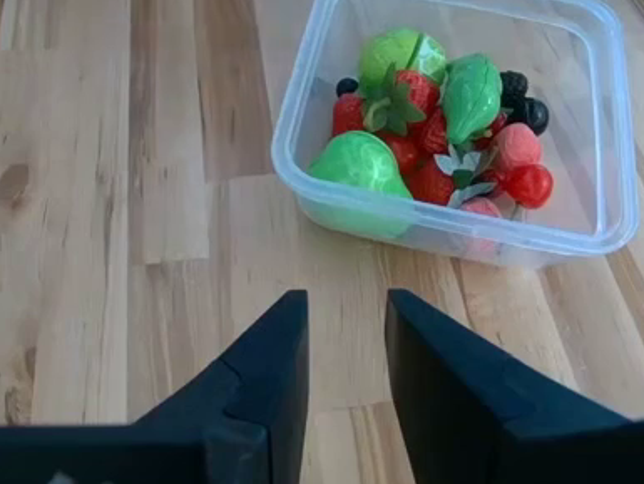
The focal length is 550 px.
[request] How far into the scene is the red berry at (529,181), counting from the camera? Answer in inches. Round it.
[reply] 12 inches
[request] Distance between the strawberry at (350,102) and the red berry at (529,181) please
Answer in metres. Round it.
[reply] 0.11 metres
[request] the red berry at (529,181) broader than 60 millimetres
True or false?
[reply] false
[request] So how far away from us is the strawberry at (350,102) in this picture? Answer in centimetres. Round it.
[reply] 32 centimetres
